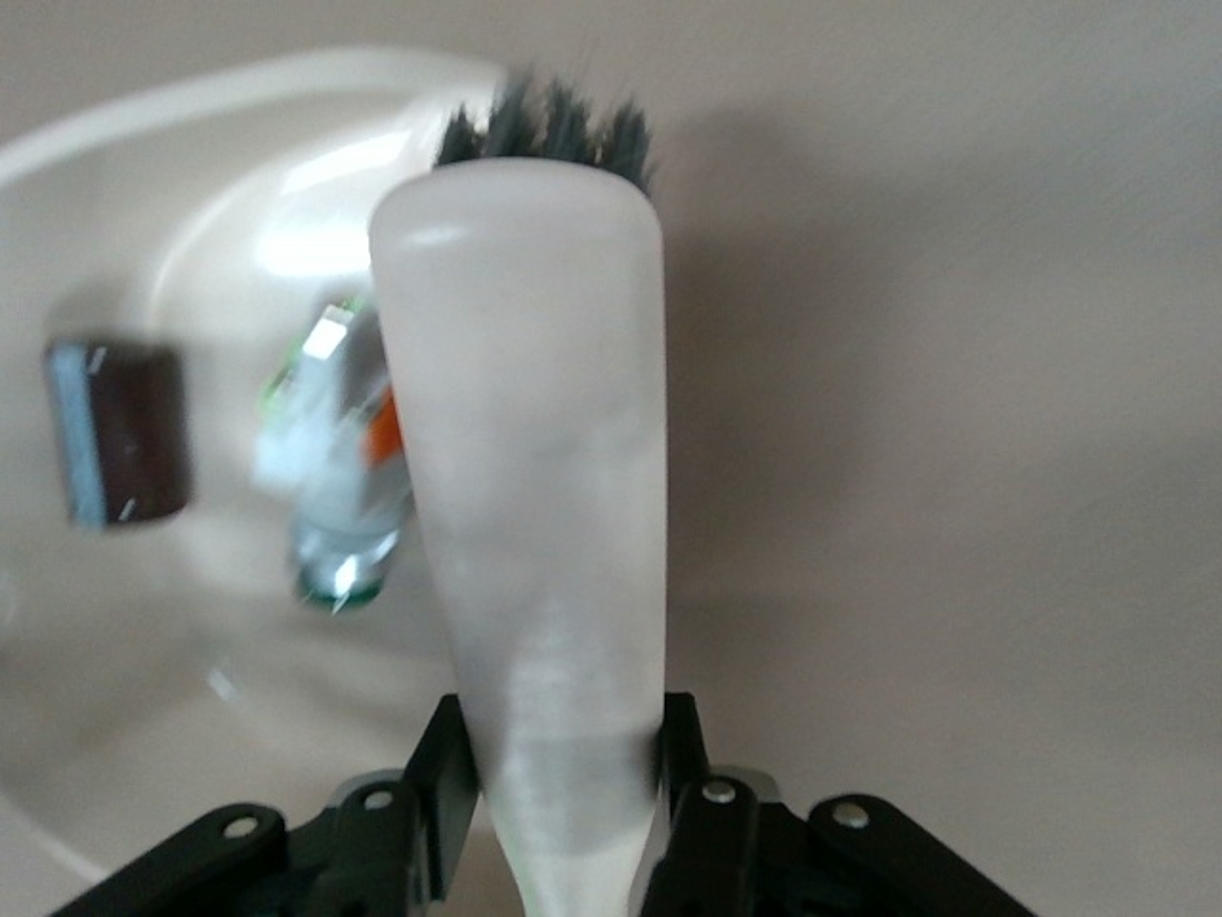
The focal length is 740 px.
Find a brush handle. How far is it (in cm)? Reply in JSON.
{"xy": [516, 266], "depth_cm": 10.5}
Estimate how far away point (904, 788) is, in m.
0.200
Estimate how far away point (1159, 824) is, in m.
0.182
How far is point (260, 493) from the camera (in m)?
0.230
